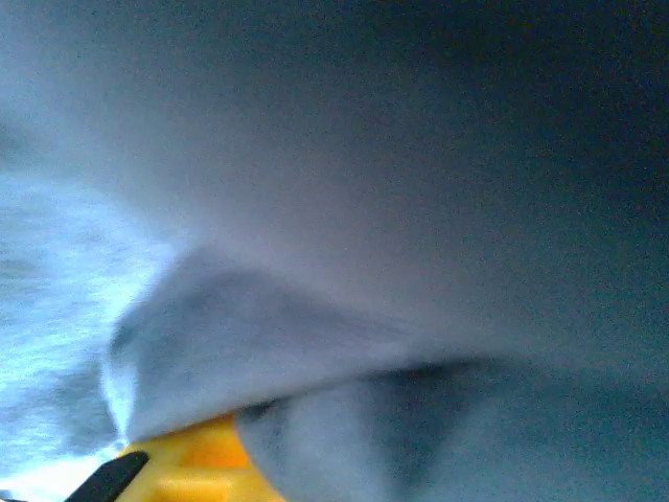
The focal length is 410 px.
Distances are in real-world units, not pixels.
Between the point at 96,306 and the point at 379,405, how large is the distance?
0.225 feet

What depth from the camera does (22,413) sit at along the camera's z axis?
0.361 feet

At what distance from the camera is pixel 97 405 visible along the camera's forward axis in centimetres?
11.1

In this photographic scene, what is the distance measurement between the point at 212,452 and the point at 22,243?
62mm

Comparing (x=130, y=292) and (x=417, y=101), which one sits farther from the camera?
(x=130, y=292)

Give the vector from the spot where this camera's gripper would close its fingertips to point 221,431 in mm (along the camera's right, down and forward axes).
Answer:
(-20, -4, -22)

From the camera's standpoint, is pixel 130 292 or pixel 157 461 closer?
pixel 157 461

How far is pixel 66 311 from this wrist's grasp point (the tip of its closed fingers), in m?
0.069

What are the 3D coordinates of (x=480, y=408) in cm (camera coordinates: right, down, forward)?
(2.7, 2.8, 7.3)

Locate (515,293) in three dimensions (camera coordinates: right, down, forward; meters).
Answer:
(0.028, 0.006, 0.062)

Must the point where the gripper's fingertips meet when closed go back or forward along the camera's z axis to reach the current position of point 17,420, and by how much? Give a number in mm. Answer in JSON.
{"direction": "forward", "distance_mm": 19}

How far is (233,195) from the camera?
2.53 inches

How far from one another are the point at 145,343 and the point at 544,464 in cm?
8.5

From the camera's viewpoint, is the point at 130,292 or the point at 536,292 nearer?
the point at 536,292

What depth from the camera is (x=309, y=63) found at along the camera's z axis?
0.163 ft

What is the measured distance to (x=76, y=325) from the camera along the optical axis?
102mm

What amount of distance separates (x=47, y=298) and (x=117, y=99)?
2.49 inches

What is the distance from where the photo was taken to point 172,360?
0.097 m

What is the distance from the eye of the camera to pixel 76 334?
10.3cm

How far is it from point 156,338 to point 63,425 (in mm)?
45

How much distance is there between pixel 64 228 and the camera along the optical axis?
8.1cm

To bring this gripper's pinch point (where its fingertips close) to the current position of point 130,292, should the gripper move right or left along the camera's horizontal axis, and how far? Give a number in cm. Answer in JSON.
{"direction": "left", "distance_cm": 4.5}

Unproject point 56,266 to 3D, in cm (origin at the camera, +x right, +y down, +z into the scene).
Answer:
(-6.0, 0.3, 9.0)

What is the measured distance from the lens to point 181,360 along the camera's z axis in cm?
9.6

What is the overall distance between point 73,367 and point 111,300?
0.031 metres
